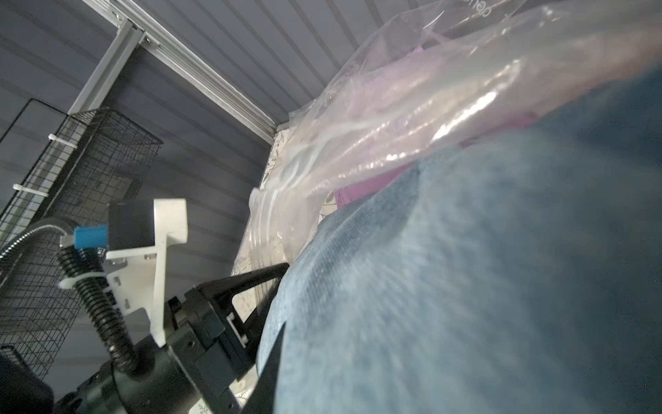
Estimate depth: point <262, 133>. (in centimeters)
70.0 cm

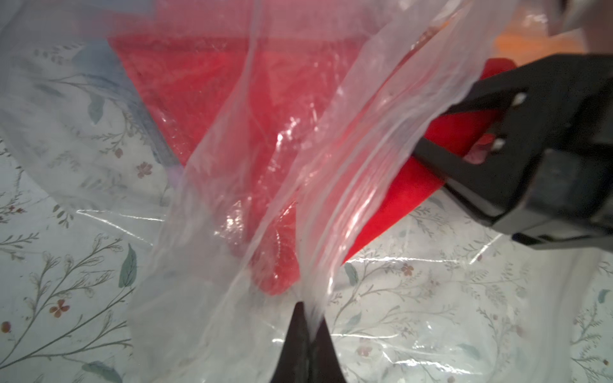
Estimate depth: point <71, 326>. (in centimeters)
17.2 cm

